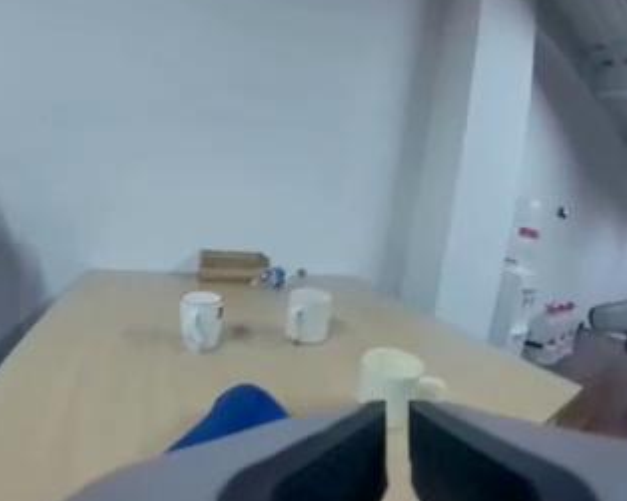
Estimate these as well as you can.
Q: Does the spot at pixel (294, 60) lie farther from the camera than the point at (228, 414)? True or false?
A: True
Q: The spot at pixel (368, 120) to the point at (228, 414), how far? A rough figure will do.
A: ~46 in
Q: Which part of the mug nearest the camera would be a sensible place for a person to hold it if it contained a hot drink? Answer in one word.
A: Handle
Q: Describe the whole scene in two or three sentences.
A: Three pale mugs stand on a light wooden table, with a brown box and a clear plastic bottle lying near the far edge. A blue object pokes into view near the bottom, beside the gripper's dark jaws. Behind the table are a plain pale wall and a pillar, with what looks like a water dispenser off to the right.
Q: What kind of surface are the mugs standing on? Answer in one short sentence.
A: They are standing on a light wood-coloured table.
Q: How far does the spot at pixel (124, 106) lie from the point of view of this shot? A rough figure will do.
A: ~34 in
